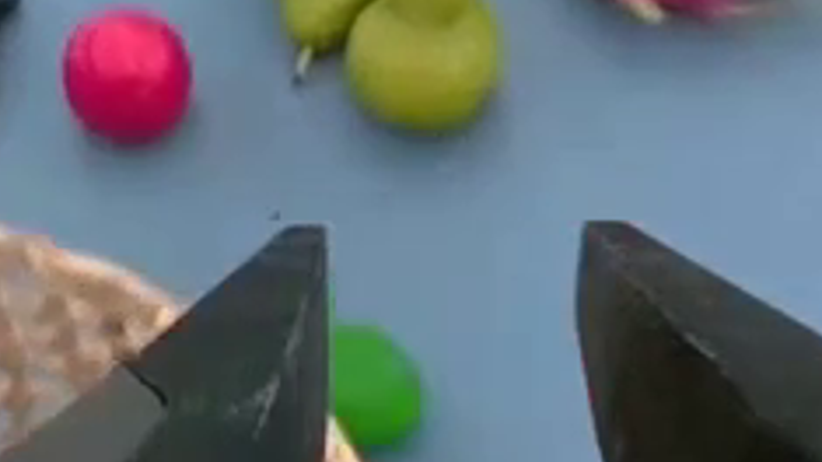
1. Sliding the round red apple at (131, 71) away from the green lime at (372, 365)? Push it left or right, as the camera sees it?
left
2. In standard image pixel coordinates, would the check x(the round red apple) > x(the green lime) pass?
no
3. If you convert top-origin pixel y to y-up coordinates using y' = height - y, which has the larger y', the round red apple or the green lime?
the round red apple
